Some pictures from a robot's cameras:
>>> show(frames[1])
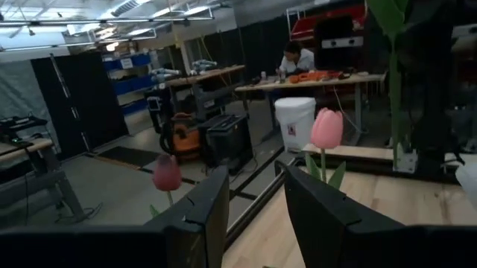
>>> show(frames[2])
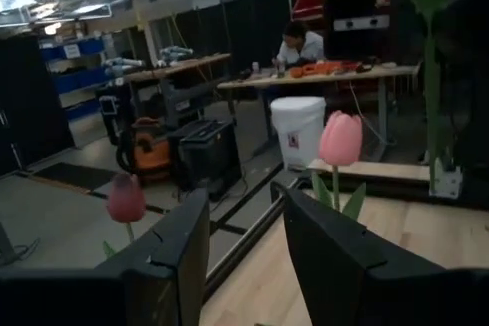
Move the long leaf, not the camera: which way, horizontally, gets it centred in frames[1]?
left
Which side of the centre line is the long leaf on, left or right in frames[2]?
right
